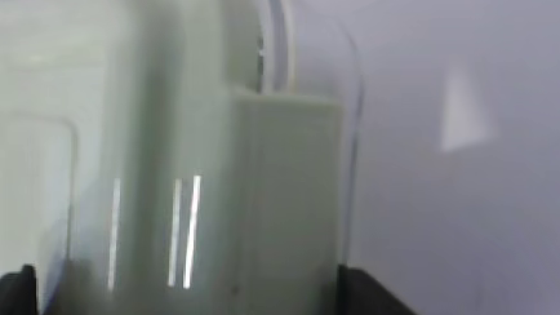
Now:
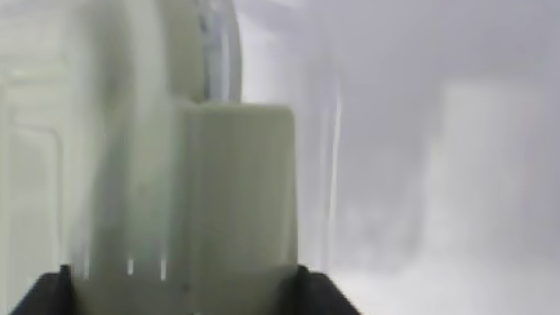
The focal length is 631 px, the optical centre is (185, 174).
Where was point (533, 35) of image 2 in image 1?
[512, 36]
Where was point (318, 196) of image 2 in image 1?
hidden
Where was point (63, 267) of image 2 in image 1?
moved
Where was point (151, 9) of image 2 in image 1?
moved
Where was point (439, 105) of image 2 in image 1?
[381, 100]
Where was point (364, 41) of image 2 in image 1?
[314, 4]
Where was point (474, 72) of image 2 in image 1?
[431, 68]
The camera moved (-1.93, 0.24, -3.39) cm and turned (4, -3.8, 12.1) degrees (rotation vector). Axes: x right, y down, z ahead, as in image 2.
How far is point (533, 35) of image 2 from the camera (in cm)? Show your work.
In image 1: (512, 36)
Lens distortion: small
Without the rotation = (512, 36) rotated by (-4, 3.8, -12.1) degrees = (528, 6)
Shift in y = 6 - 35 = -29 px
Pixels from centre = 6 - 174 = -168 px
Depth = (focal length * move down - pixels from centre * move ahead) / shift = (631 * 0.24 - (-168) * (-3.39)) / (-29) = (151.44 - 569.52) / (-29) = -418.08 / (-29) = 14.4 cm
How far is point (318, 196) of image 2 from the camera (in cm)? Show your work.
In image 1: hidden, so can't triangulate
Estimated depth ~ 20.6 cm
